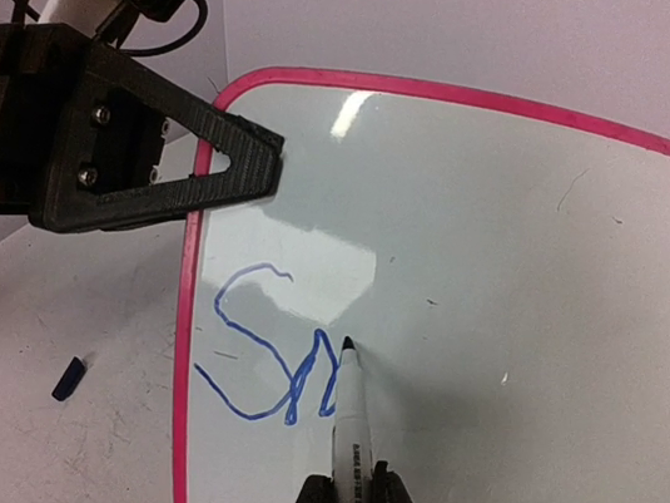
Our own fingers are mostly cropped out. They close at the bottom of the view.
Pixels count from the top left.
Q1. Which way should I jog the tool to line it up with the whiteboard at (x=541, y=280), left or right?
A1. Right.

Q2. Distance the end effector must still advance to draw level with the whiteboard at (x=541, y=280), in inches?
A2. 2.2 inches.

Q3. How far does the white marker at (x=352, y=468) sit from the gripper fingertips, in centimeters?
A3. 0.7 centimeters.

